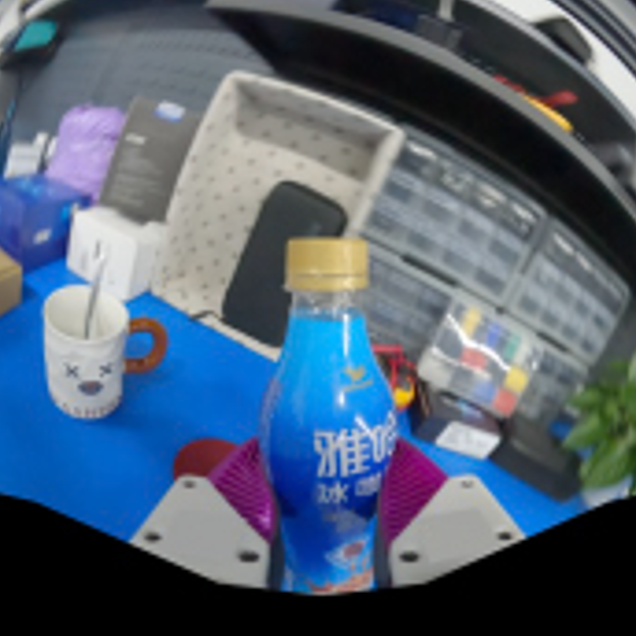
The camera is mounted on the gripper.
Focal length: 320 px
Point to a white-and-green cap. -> Not in this picture
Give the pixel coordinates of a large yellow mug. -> No large yellow mug in this image
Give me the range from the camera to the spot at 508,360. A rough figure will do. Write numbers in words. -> Forty-five centimetres
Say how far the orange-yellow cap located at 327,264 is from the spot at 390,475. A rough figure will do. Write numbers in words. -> Eight centimetres
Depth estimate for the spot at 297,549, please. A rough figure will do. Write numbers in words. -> Twelve centimetres
